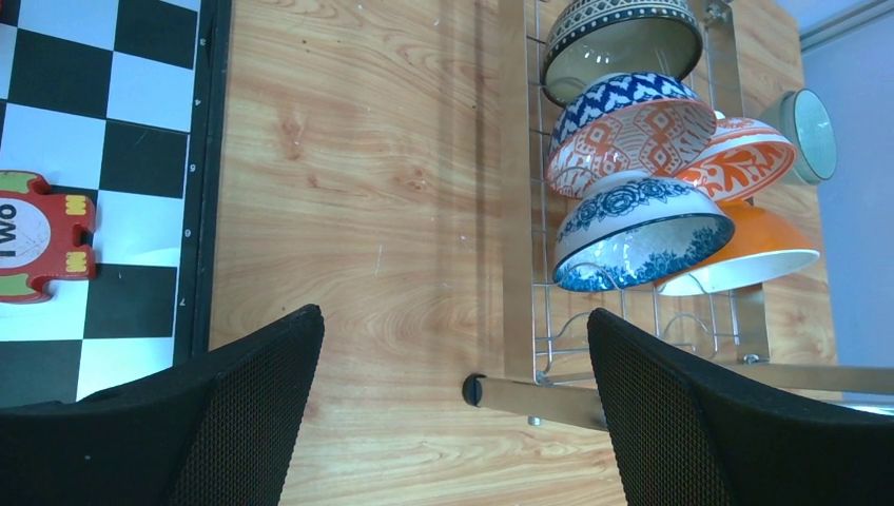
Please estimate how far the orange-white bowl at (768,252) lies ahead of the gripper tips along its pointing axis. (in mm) 125 mm
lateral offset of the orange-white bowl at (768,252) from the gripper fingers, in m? 0.215 m to the right
